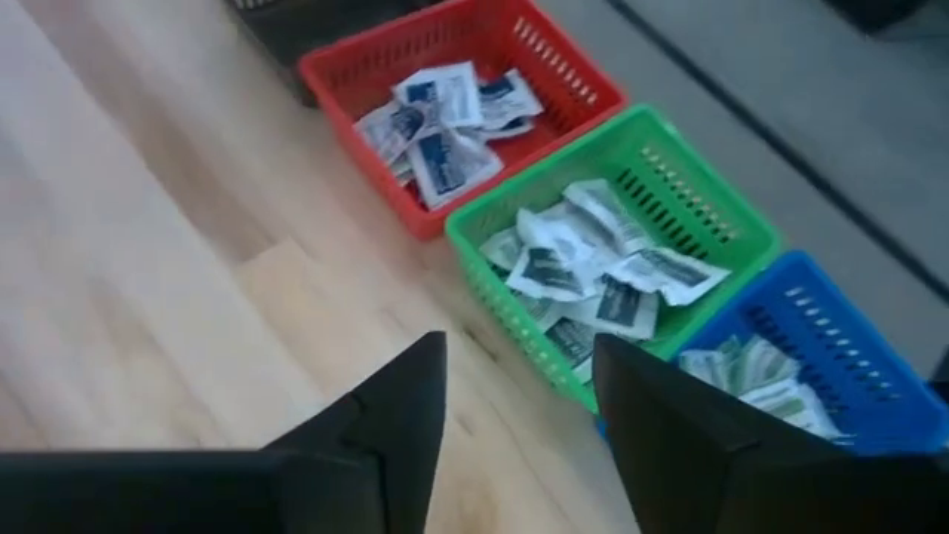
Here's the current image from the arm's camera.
The green bin at (697, 208) sits on which side of the fingers, left or right? Answer: right
How far in the gripper's pointing direction does the green bin at (697, 208) lie beyond the fingertips, in millimeters? Leave out the unit. Answer: 184
